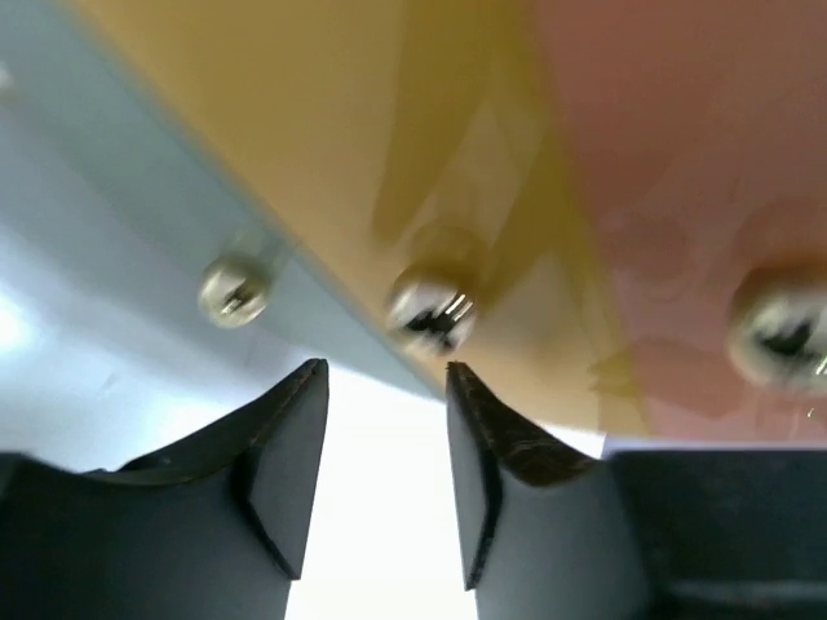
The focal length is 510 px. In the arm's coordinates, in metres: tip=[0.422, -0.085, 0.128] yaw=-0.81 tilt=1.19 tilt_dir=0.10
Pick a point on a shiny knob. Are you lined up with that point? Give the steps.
Shiny knob: pixel (234, 291)
Where the gripper would land, going straight down: (166, 345)
Gap right in the picture ≈ -0.013 m (measured parallel to the ground, though from here the point appears right of the landing spot)
Gap up in the picture ≈ 0.023 m
Picture right, in the arm's axes = (cos(yaw), sin(yaw)) = (cos(-0.81), sin(-0.81)) = (0.689, -0.724)
Picture up, in the arm's axes = (-sin(yaw), cos(yaw)) = (0.724, 0.689)
Move = gap right × picture right + gap up × picture up = -0.013 × (0.689, -0.724) + 0.023 × (0.724, 0.689) = (0.008, 0.025) m
Target = tip + move = (0.422, -0.085) + (0.008, 0.025) = (0.430, -0.060) m
Distance to move = √(0.008² + 0.025²) = 0.026 m
Lined up (within 0.02 m)? 0.026 ≥ 0.02, so no
